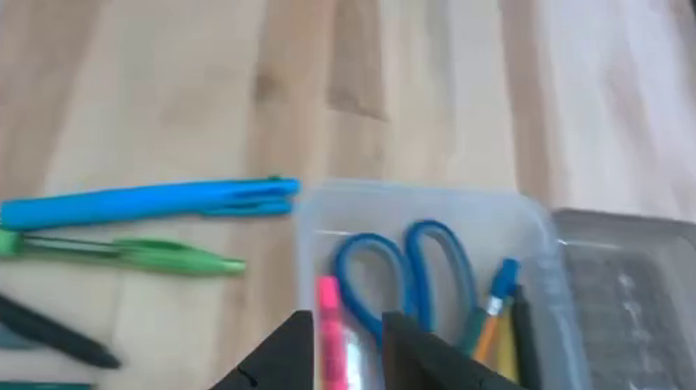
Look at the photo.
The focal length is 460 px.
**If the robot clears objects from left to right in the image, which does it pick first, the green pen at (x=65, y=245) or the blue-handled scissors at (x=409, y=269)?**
The green pen

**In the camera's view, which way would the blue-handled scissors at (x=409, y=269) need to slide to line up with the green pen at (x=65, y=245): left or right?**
Left

